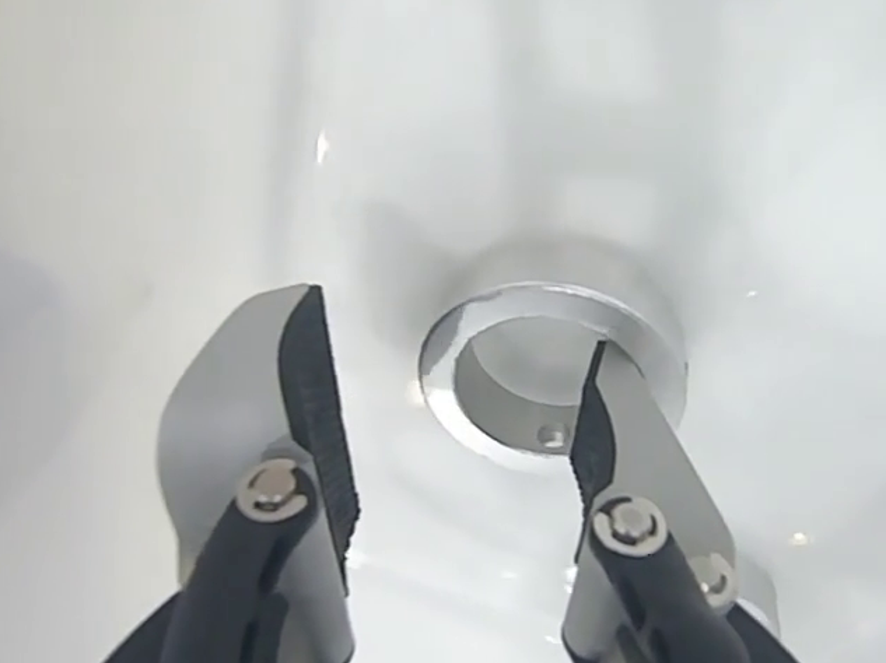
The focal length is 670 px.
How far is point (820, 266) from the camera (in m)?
0.11
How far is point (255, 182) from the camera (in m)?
0.13
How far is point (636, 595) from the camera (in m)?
0.08
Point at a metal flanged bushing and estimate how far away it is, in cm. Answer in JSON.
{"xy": [577, 293], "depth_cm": 12.1}
